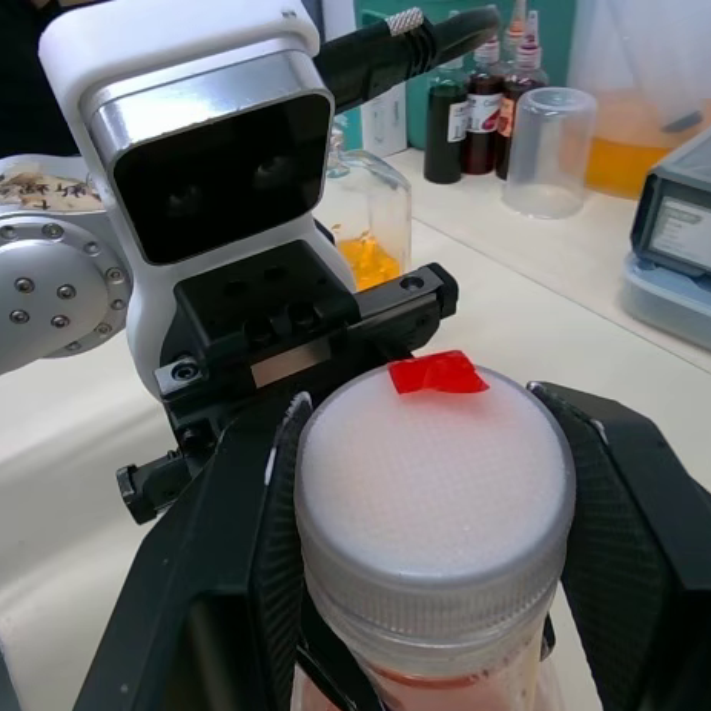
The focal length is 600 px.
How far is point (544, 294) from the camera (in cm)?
43.7
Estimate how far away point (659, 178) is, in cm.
37.5
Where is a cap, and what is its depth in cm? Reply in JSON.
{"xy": [435, 498], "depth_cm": 7.5}
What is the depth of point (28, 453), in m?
0.34
